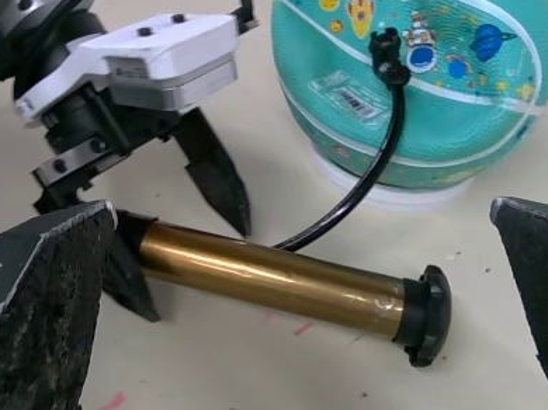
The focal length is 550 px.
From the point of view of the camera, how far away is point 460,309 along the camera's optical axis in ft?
0.921

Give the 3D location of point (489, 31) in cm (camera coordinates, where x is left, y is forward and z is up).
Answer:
(-10.9, 27.9, 8.8)

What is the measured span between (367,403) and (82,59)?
188 millimetres

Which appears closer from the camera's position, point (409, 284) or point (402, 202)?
point (409, 284)

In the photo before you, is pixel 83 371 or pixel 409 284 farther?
pixel 409 284

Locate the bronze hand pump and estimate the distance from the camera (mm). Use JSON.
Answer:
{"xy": [271, 271], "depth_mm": 263}

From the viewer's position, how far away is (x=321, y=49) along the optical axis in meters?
0.333

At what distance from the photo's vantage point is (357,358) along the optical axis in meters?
0.259

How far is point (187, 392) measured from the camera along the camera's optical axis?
24.2 cm

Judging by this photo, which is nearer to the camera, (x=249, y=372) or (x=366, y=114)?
(x=249, y=372)

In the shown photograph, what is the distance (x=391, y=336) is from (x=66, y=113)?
178mm

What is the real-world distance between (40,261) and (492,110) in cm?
26.7

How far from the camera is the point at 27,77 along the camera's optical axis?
0.790ft

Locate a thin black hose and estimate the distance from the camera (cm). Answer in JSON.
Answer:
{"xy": [363, 180], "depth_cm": 29.0}

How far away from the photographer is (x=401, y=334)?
0.838 ft

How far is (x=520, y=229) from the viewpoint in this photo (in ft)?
0.313

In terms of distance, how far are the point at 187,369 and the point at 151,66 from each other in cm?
13.5

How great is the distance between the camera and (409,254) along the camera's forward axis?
1.012ft

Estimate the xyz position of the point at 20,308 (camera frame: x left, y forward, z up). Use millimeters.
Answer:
(30, 65, -12)
